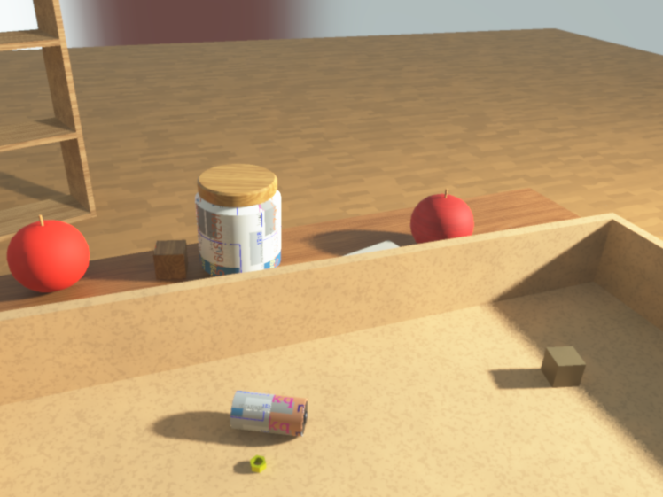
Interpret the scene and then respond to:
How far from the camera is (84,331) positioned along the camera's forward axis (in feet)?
1.411

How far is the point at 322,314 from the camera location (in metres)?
0.503

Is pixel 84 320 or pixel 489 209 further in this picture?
pixel 489 209

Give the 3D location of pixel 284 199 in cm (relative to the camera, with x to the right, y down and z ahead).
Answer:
(-17.4, -17.9, 220.2)

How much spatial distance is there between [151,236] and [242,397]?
1597 millimetres

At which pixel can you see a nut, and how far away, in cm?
[258, 467], 38.8 cm

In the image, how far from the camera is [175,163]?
2.470 metres

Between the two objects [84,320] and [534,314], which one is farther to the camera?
[534,314]

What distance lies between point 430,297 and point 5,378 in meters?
0.343

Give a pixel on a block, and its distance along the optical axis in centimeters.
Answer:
[170, 260], 58.2 centimeters

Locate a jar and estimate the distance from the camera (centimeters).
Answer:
(237, 219), 55.4 centimeters

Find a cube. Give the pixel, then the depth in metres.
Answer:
(563, 367), 0.462 metres

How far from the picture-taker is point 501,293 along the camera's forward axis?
572 mm

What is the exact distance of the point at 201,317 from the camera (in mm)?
461

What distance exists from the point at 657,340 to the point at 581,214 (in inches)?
70.21

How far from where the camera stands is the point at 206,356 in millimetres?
480

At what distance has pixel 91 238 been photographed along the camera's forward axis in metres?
1.894

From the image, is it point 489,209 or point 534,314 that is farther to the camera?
point 489,209

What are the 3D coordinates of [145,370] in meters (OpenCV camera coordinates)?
(-0.144, 0.095, 0.465)

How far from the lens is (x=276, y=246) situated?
0.599 meters

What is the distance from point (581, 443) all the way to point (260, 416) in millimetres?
227
